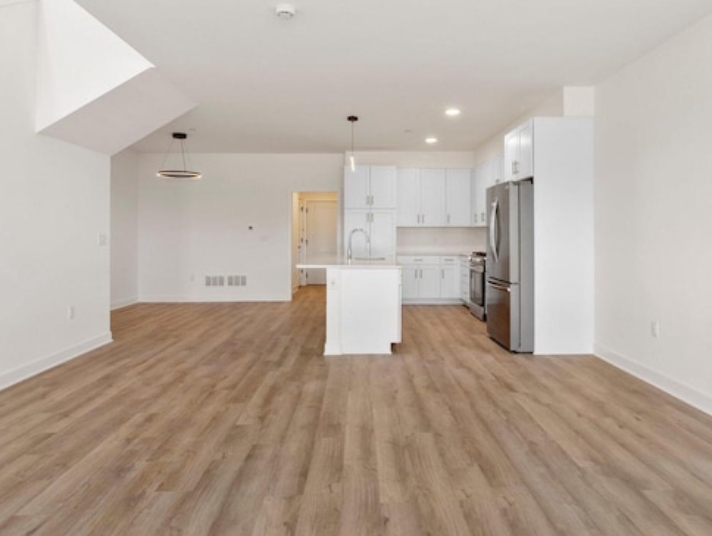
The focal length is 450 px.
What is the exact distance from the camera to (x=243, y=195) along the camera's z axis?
8.48m

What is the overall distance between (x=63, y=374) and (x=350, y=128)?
4451mm

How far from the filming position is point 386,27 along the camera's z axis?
3.15 m

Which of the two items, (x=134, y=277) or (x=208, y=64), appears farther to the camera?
(x=134, y=277)

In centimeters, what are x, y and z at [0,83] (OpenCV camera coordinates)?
(-279, -146, 353)

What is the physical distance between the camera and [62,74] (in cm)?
392

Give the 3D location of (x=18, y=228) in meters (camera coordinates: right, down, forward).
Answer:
(-2.80, -0.33, 3.80)

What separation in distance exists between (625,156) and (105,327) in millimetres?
5591

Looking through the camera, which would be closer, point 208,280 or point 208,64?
point 208,64

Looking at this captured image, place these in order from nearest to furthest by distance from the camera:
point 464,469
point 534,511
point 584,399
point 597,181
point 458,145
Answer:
1. point 534,511
2. point 464,469
3. point 584,399
4. point 597,181
5. point 458,145

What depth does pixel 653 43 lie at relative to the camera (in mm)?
3413

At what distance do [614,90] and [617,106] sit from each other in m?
0.17

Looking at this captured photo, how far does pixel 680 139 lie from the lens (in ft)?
10.7

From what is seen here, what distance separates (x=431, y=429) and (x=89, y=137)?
4204mm

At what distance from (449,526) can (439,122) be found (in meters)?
5.14

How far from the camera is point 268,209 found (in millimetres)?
8514

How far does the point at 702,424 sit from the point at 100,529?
3.35 metres

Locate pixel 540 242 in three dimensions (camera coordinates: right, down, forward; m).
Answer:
(1.88, -0.27, 4.56)

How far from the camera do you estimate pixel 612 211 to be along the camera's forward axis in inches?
165

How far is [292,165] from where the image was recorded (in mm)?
8432

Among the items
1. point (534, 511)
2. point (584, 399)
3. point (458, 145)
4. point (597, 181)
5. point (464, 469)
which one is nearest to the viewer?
point (534, 511)

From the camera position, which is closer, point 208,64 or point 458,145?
point 208,64

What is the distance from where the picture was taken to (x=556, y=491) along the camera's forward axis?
213 cm
